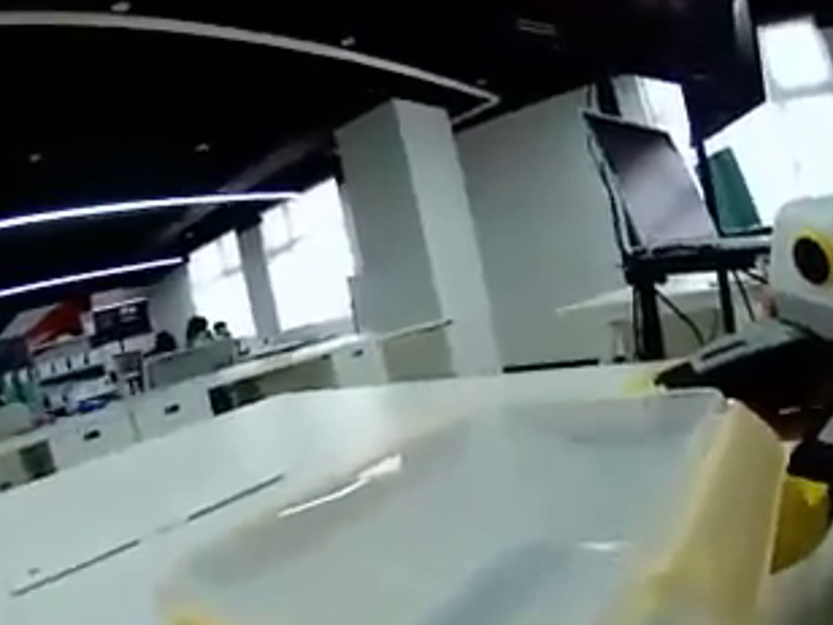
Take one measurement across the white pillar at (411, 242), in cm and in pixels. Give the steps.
Actual span ≈ 99.3 cm
Edges: (357, 251), (475, 232)
Apparent span = sqrt((475 - 357)^2 + (251 - 232)^2) = 120 px
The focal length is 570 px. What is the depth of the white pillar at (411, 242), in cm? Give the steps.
Distance = focal length * actual span / apparent span = 570 * 99.3 / 120 = 471.7 cm
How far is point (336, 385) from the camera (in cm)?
313.0
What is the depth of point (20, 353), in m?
4.729
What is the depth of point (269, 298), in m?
5.800
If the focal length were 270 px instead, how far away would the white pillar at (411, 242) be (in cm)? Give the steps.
Distance = focal length * actual span / apparent span = 270 * 99.3 / 120 = 223.4 cm
